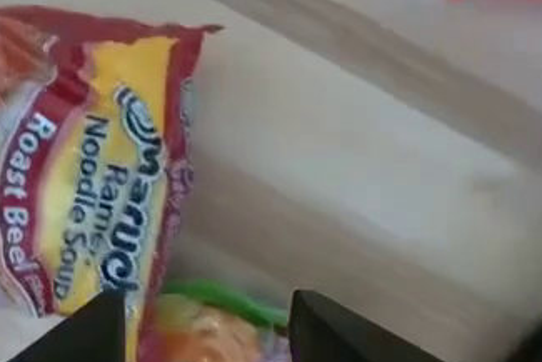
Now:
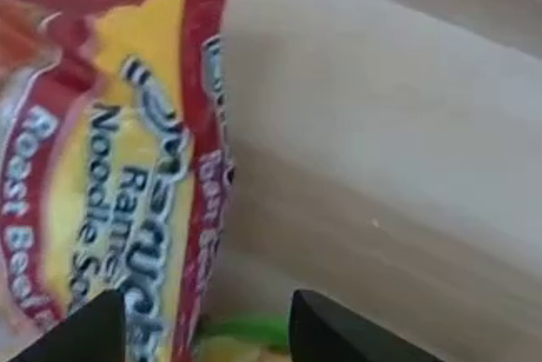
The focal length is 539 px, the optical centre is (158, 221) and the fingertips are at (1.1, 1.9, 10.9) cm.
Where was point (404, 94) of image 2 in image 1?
[313, 117]
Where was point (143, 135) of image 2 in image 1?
[126, 142]
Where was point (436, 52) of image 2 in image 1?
[337, 91]
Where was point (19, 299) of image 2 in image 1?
[12, 265]
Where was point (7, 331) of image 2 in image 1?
out of view
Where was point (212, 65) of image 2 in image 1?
[185, 98]
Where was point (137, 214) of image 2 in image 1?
[118, 201]
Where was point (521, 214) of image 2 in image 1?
[385, 208]
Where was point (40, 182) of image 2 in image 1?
[38, 173]
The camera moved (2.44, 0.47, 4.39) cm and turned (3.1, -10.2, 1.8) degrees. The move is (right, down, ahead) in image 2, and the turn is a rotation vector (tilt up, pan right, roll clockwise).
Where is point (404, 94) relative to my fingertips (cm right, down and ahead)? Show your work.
Same point in image 1: (313, 117)
Lens distortion: small
Without the rotation = (313, 117) rotated by (-3.1, 10.2, -1.8) degrees = (418, 134)
Parallax in y = 134 - 94 = 40 px
Pixels from centre = 134 - 221 = -87 px
Depth = (focal length * move down - pixels from centre * move ahead) / parallax = (539 * 0.47 - (-87) * 4.39) / 40 = (253.33 - (-381.93)) / 40 = 635.26 / 40 = 15.9 cm
Right of the camera = (x - centre x) * depth / focal length = (404 - 158) * 15.9 / 539 = 7.3 cm
Down from the camera = (y - centre y) * depth / focal length = (94 - 221) * 15.9 / 539 = -3.7 cm
Offset = (right, down, depth) - fingertips = (7.3, -3.7, 15.9) - (1.1, 1.9, 10.9) = (6.2, -5.6, 5.0) cm
Is that point where the fingertips would close? no
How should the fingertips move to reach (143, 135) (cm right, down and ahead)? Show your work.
Same point in image 1: (126, 142)
Lens distortion: small
Without the rotation = (126, 142) rotated by (-3.1, 10.2, -1.8) degrees = (220, 171)
Parallax in x = 220 - 143 = 77 px
Pixels from centre = 220 - 158 = 62 px
Depth = (focal length * move right - pixels from centre * move ahead) / parallax = (539 * 2.44 - 62 * 4.39) / 77 = (1315.16 - 272.18) / 77 = 1042.98 / 77 = 13.5 cm
Right of the camera = (x - centre x) * depth / focal length = (143 - 158) * 13.5 / 539 = -0.4 cm
Down from the camera = (y - centre y) * depth / focal length = (135 - 221) * 13.5 / 539 = -2.2 cm
Offset = (right, down, depth) - fingertips = (-0.4, -2.2, 13.5) - (1.1, 1.9, 10.9) = (-1.5, -4.1, 2.6) cm
Is that point where the fingertips would close? no
